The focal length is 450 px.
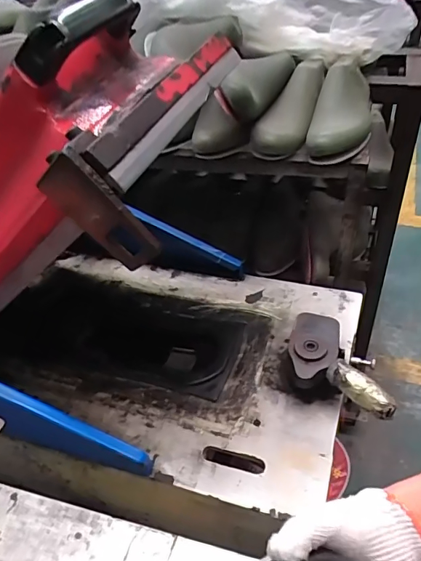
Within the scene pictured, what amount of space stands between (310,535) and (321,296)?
478 mm

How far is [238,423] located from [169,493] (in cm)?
12.3

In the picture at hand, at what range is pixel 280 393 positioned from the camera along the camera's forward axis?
2.024ft

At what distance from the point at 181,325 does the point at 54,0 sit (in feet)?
3.818

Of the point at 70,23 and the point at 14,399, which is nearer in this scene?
the point at 70,23

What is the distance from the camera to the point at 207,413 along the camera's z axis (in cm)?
61.2

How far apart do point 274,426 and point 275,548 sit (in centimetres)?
25.7

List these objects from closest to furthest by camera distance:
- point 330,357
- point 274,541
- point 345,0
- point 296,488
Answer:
point 274,541 → point 296,488 → point 330,357 → point 345,0

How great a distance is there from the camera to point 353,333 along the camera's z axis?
2.293ft

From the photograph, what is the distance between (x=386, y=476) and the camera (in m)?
1.378

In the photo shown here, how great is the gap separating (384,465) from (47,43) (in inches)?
58.33

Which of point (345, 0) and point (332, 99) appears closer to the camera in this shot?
point (332, 99)

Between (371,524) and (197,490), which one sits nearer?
(371,524)

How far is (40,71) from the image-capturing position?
1.244 feet

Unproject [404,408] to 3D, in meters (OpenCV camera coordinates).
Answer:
(0.685, 0.451, 1.541)

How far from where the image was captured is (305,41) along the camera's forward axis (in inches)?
31.98

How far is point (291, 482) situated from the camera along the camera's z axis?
0.526m

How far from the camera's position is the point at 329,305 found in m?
0.748

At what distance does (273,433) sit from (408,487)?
0.717 ft

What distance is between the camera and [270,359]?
0.671 meters

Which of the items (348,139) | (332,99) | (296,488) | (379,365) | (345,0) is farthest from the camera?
(379,365)

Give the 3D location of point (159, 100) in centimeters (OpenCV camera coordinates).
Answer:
(-4.2, -15.2, 39.7)

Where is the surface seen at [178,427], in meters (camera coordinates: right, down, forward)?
(-0.042, 0.198, 0.598)
